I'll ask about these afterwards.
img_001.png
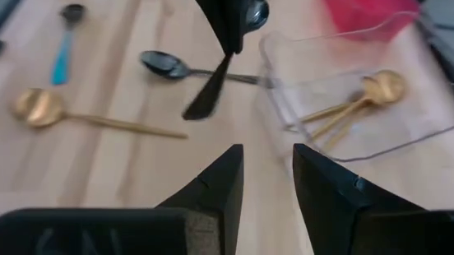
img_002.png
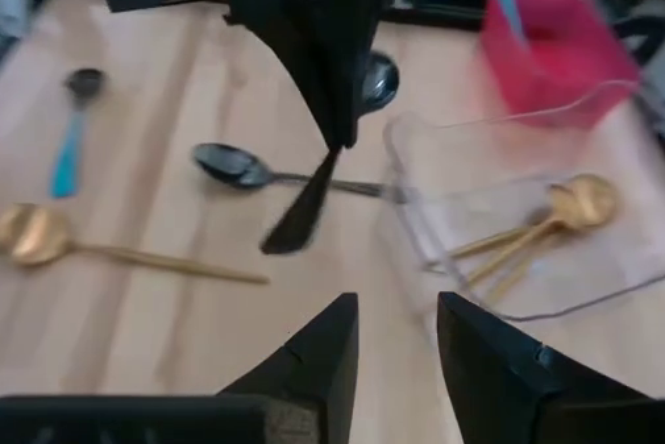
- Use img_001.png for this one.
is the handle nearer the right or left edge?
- left
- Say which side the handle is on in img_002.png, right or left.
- left
